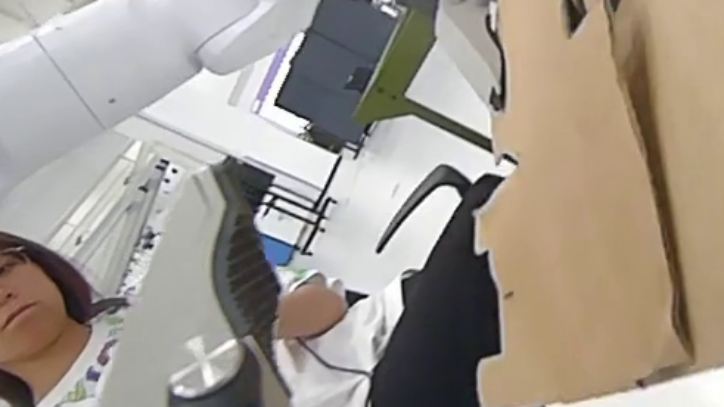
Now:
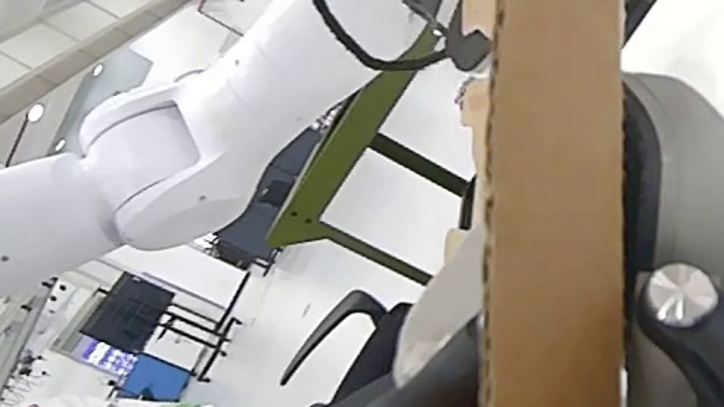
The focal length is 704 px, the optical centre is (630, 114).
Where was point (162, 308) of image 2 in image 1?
[265, 189]
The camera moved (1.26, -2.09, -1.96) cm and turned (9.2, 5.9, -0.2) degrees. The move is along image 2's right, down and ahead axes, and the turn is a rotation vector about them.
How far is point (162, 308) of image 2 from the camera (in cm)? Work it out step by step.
Match in image 1: (265, 189)
Lens distortion: too large to triangulate
Estimated depth ≈ 423.3 cm
